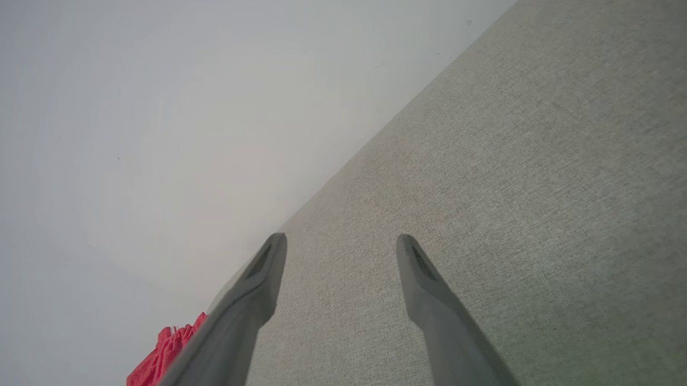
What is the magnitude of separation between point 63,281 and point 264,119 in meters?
0.973

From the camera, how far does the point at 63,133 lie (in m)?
0.580

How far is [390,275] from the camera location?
0.703ft

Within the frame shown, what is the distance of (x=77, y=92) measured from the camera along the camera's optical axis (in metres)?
0.527

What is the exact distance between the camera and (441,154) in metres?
0.241

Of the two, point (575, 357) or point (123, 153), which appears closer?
point (575, 357)

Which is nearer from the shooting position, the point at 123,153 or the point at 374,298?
the point at 374,298

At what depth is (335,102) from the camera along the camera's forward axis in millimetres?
540

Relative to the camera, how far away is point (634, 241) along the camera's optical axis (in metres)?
0.117

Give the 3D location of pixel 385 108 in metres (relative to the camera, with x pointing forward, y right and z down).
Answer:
(0.546, 0.083, -0.165)

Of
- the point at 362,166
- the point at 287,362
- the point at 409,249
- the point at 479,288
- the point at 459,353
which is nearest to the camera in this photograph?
the point at 459,353

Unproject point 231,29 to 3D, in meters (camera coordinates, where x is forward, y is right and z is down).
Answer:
(0.463, -0.189, -0.277)

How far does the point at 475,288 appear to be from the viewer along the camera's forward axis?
0.524ft

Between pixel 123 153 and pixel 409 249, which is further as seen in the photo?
pixel 123 153

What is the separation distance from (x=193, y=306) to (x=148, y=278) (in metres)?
0.196

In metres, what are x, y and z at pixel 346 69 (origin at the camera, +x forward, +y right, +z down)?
(0.503, 0.006, -0.222)

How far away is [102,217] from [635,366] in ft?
3.249

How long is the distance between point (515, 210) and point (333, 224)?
0.652 ft

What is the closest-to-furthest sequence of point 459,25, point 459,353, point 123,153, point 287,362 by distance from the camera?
point 459,353, point 287,362, point 459,25, point 123,153

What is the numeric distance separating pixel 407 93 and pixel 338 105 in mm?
133

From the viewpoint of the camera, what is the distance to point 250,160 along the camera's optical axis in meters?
0.621

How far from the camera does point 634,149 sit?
134 millimetres

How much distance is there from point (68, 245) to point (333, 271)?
38.09 inches
